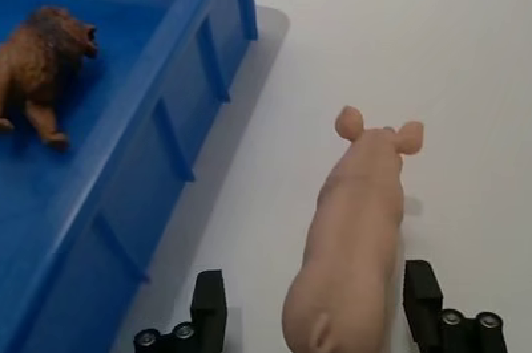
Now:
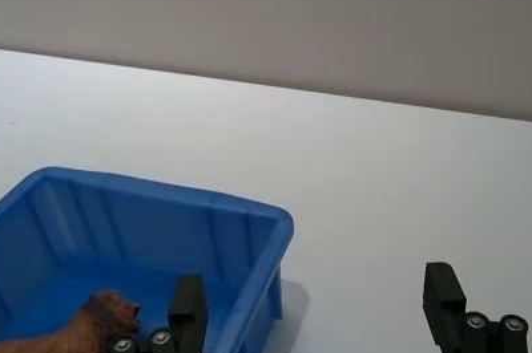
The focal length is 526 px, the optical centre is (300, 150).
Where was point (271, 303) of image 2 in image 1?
[244, 11]
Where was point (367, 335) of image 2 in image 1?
[357, 52]
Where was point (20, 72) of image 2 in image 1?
out of view
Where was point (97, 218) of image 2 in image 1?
out of view
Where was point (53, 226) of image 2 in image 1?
out of view
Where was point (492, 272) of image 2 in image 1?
out of view
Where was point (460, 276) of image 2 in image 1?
out of view
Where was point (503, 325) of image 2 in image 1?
on the gripper
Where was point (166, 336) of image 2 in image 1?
on the gripper
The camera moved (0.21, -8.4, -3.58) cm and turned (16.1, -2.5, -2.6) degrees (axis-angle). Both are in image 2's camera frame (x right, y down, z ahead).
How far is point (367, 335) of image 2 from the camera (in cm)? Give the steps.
Same point in image 1: (357, 52)
Lens distortion: small
Without the rotation = (357, 52) rotated by (-16.1, 2.5, 2.6) degrees = (381, 204)
Shift in y = 204 - 335 = -131 px
Pixels from centre = 204 - 150 = 54 px
Depth = (focal length · move down - pixels from centre · move ahead) / shift = (526 · (-8.4) - 54 · (-3.58)) / (-131) = (-4418.4 - (-193.32)) / (-131) = -4225.08 / (-131) = 32.3 cm
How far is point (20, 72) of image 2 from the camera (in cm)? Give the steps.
Same point in image 1: out of view, so can't triangulate
Depth by eye ≈ 58.3 cm
